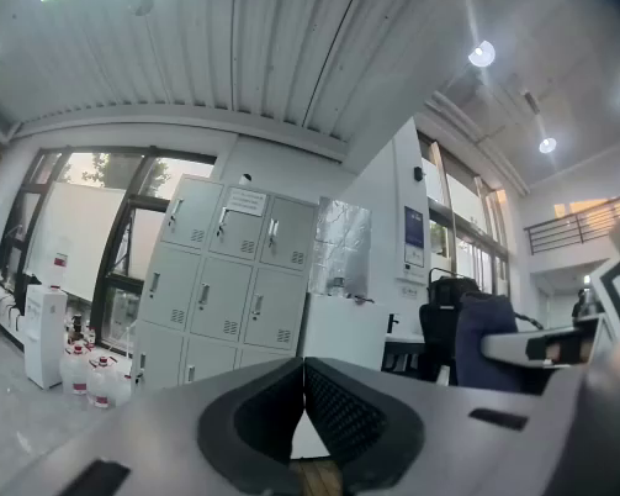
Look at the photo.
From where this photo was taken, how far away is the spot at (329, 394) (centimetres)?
roughly 7.3 cm
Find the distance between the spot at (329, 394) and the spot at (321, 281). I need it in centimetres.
roughly 108.3 cm
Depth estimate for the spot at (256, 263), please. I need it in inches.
roughly 39.3 in
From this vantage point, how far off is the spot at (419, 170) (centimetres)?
roughly 231.1 cm
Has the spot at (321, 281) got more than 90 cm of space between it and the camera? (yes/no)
yes
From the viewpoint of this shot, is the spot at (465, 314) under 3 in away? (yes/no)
no
